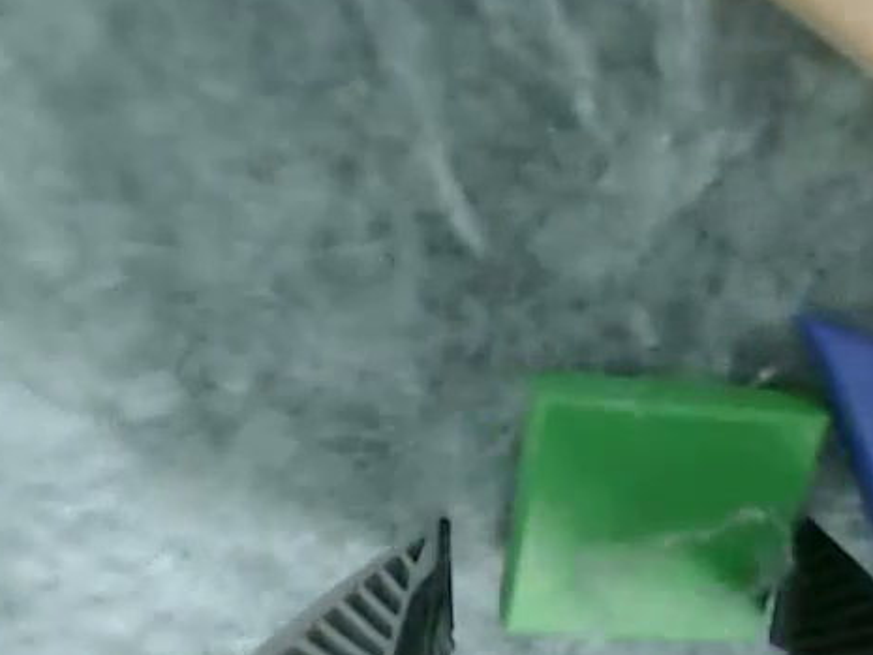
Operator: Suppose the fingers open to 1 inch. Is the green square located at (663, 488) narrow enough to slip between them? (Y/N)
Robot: N
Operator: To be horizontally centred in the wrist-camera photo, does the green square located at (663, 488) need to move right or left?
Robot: left
